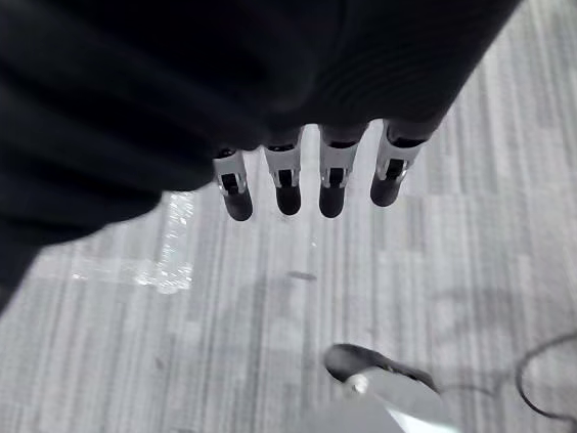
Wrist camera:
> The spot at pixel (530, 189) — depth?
0.62 m
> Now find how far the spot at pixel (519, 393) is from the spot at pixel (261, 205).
0.58 m
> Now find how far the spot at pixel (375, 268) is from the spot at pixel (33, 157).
0.62 m
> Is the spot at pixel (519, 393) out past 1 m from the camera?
no
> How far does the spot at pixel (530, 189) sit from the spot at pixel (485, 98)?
0.21 m
